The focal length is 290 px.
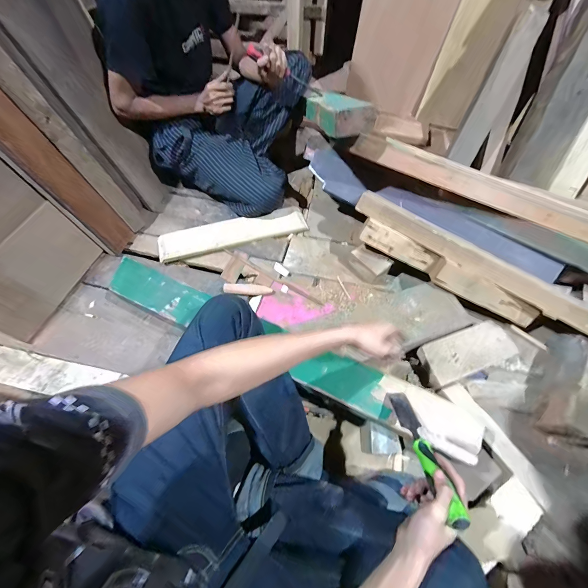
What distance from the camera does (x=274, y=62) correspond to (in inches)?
31.27

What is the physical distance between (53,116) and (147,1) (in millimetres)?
378

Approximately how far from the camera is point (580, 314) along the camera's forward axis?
2.416 ft

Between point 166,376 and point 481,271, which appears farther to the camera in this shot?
point 481,271

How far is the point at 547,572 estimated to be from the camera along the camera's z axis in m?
0.596

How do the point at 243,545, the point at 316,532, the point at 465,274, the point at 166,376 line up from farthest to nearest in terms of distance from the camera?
the point at 465,274 > the point at 316,532 > the point at 243,545 > the point at 166,376

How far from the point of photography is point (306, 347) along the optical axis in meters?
0.444

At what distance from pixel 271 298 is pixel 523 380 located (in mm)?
745

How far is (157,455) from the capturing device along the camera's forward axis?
450 millimetres

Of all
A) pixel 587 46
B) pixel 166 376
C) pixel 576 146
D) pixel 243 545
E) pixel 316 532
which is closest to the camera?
pixel 166 376

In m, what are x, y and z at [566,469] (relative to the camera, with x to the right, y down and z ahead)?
(0.660, 0.425, 0.707)

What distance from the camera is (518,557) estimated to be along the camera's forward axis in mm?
595

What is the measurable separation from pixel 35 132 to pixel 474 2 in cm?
151.0

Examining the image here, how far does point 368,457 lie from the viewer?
2.366ft

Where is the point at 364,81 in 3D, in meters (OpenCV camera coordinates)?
(0.338, -1.011, 1.390)

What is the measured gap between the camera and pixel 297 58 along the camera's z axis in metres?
0.913

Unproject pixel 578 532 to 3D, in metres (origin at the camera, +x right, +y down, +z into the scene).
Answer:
(0.656, 0.550, 0.674)

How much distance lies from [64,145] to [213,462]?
90.9 cm

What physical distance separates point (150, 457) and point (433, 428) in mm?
529

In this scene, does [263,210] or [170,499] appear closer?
[170,499]

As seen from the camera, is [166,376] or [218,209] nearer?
[166,376]

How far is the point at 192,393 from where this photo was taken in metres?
0.343

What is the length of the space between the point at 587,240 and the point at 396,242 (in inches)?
18.37
